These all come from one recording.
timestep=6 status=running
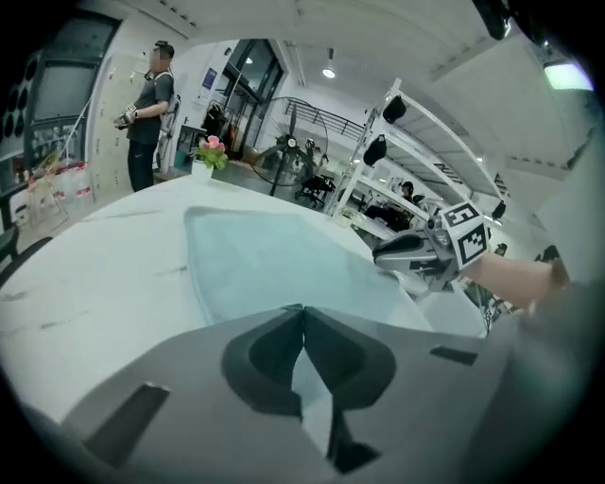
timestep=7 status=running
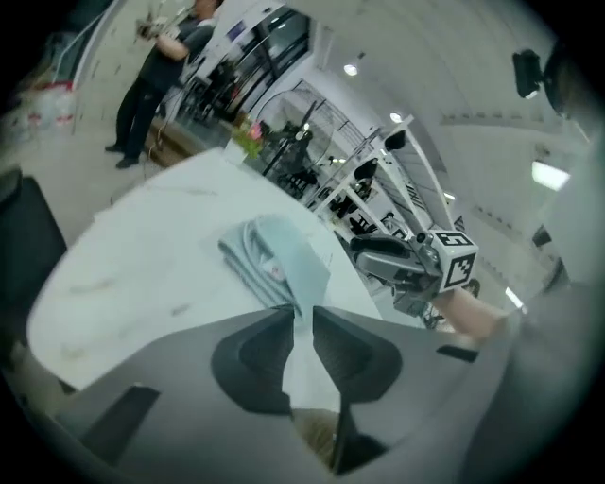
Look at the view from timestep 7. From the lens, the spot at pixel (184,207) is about 196 millimetres away.
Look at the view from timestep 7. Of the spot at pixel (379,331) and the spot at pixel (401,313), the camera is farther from the spot at pixel (401,313).
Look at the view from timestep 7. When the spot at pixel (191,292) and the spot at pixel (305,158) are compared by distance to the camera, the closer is the spot at pixel (191,292).
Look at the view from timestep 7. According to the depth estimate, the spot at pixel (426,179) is 1314 millimetres from the camera.
